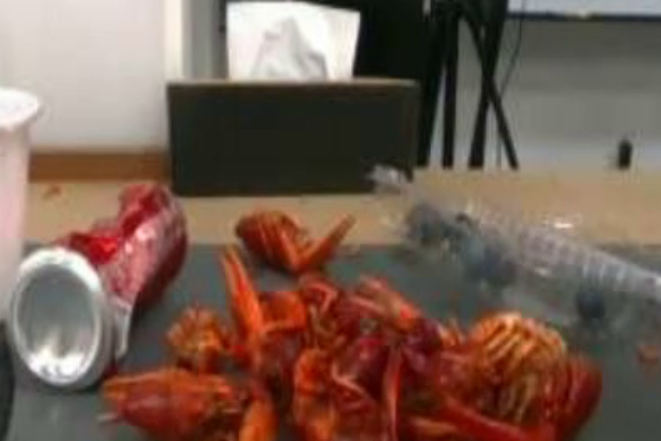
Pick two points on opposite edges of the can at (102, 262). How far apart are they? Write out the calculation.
Physical size ~ 12.4 cm
Opposite edges: (30, 373), (155, 183)
Size in pixels = sqrt((155 - 30)**2 + (373 - 183)**2) = 227 px
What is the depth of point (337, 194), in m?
0.768
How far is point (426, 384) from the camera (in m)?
0.371
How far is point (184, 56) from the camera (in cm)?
83.9
